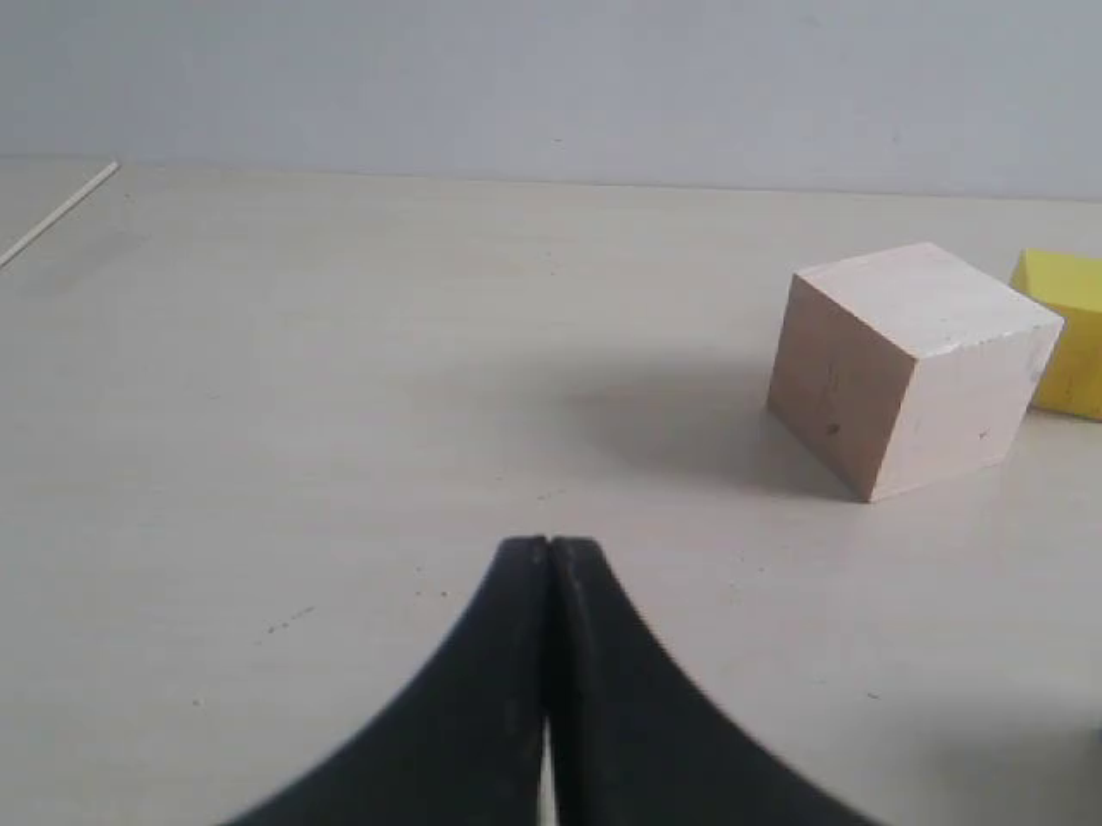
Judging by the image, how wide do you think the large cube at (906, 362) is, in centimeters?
About 11.7 cm.
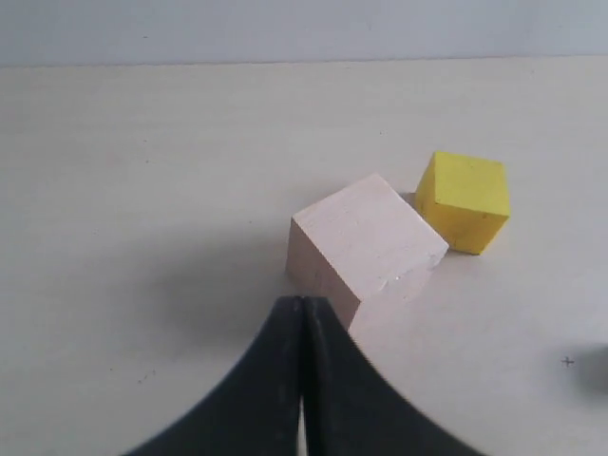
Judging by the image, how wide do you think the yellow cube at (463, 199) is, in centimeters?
About 8.6 cm.
